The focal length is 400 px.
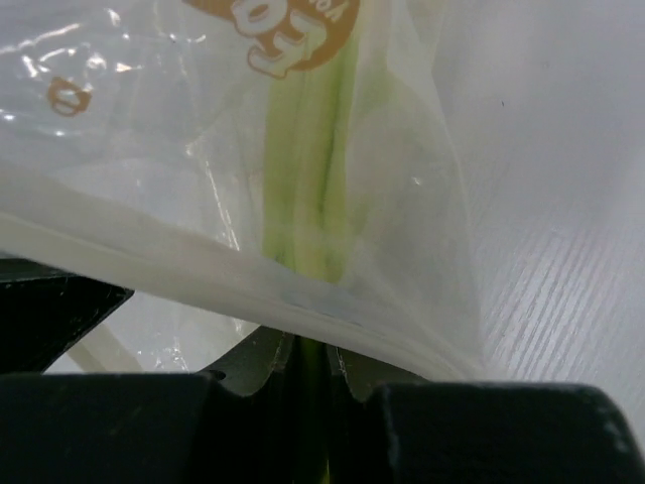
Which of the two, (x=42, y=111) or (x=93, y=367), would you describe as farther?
(x=93, y=367)

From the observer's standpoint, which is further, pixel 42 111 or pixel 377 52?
pixel 42 111

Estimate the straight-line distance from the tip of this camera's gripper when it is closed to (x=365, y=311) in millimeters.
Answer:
55

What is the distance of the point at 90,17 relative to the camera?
0.648 feet

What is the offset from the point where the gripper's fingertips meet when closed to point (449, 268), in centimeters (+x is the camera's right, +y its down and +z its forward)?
(6.4, -0.9, 3.9)

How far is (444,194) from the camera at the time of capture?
0.185 metres

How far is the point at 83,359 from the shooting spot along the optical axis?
0.246m

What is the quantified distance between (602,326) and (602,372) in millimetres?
21

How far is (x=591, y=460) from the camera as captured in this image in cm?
3.0

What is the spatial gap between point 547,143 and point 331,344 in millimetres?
141

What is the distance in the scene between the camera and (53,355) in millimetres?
112

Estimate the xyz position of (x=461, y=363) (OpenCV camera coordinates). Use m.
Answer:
(0.067, 0.057, 0.189)

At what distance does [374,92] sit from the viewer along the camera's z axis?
18.4 cm

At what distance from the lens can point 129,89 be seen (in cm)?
20.2

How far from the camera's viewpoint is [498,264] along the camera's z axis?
18.2 cm

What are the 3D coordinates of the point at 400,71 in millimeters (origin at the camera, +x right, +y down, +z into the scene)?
(36, -81, 183)

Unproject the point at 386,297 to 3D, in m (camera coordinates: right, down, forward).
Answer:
(0.032, 0.026, 0.196)

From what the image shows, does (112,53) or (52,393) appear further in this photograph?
(112,53)

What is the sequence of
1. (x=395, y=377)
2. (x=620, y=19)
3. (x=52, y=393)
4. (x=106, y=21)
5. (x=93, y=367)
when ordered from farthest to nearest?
(x=93, y=367) → (x=106, y=21) → (x=620, y=19) → (x=395, y=377) → (x=52, y=393)

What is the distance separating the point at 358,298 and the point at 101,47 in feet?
0.601

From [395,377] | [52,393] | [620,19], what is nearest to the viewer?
[52,393]

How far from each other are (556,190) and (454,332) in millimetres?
79

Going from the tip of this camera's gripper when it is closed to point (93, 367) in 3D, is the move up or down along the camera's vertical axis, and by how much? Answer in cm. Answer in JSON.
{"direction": "down", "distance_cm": 5.6}

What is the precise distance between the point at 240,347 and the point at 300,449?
1.18 inches

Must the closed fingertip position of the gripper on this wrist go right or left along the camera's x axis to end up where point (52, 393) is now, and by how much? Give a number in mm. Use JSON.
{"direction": "left", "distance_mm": 19}

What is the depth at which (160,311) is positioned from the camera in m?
0.233

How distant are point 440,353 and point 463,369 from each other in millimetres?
13
